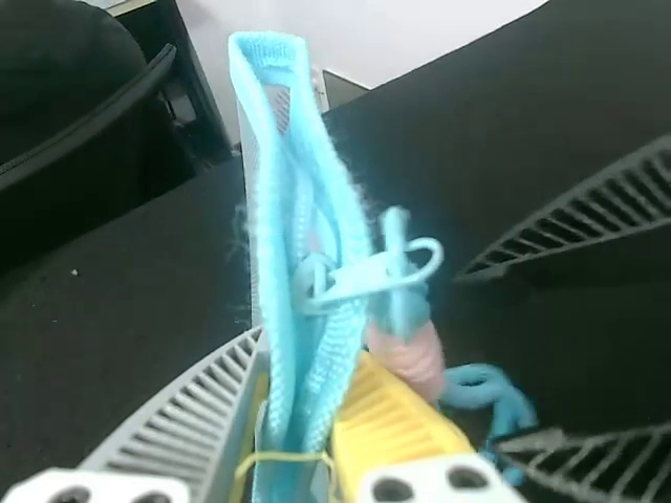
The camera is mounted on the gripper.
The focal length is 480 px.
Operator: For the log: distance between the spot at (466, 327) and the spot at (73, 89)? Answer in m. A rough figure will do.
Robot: 0.44 metres
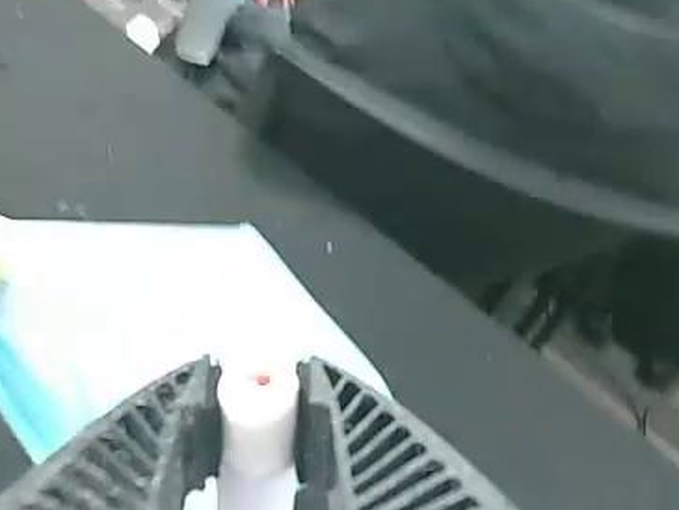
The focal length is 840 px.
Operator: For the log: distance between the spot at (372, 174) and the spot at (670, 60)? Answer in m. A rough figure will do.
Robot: 0.24 metres
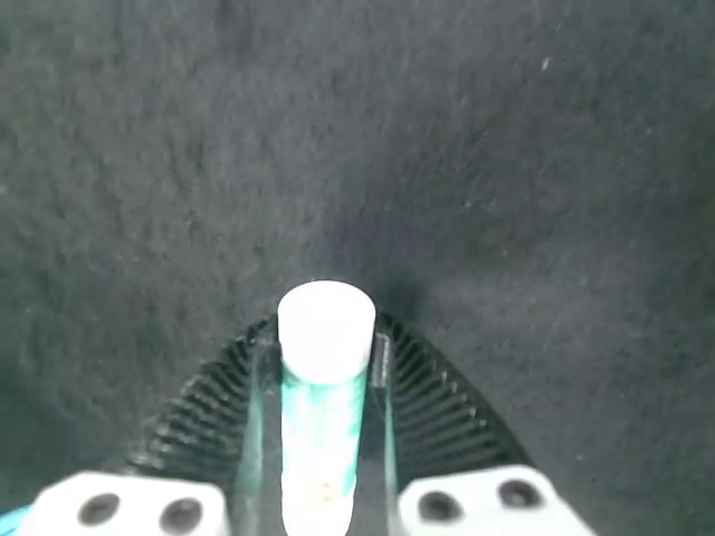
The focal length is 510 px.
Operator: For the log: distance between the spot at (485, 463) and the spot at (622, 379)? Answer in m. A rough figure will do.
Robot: 0.08 metres
